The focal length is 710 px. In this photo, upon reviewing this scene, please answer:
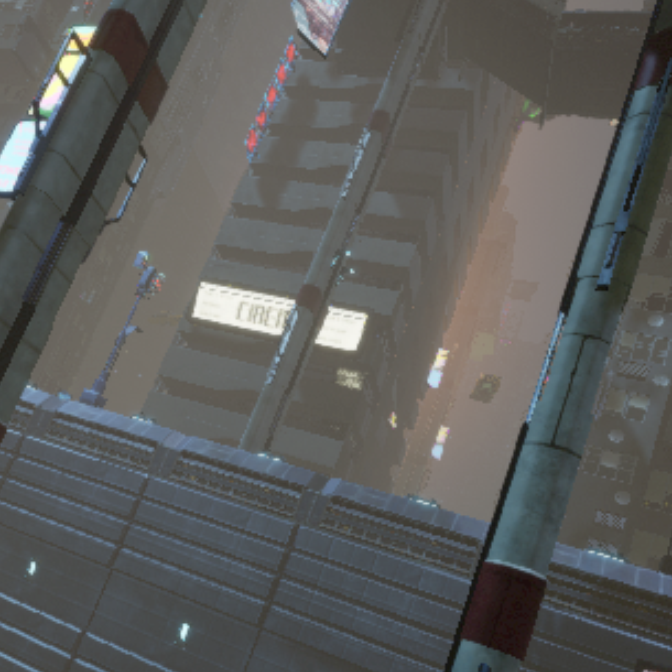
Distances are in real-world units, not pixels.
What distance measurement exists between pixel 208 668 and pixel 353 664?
15.8ft

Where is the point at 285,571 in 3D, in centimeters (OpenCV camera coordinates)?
(-169, 779, 2220)

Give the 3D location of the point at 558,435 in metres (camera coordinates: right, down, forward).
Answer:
(2.98, 1.46, 10.16)

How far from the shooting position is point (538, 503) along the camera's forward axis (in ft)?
31.9

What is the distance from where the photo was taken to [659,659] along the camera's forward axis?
19.5m

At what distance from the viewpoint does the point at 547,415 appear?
10.3m

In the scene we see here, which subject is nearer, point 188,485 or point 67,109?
point 67,109

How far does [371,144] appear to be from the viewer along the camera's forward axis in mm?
33674

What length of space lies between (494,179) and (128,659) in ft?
160

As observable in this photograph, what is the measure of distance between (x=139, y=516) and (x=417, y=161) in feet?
92.2

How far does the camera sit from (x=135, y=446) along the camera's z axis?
25.9 meters

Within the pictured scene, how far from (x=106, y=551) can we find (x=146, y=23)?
54.1ft

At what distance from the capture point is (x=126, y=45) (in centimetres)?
1603

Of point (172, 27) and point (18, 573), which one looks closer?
point (172, 27)

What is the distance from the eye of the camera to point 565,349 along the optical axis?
10.9 m

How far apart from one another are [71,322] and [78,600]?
3644 centimetres

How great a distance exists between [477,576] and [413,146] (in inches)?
1535

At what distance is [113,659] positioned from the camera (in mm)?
21577

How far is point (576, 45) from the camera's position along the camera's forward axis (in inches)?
1487

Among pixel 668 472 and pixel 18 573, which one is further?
pixel 668 472

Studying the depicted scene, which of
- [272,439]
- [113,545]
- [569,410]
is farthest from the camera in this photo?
[272,439]

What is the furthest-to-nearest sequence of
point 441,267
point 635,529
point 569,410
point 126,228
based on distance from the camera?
point 126,228
point 441,267
point 635,529
point 569,410

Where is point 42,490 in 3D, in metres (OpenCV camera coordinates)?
(-11.37, 5.94, 25.39)
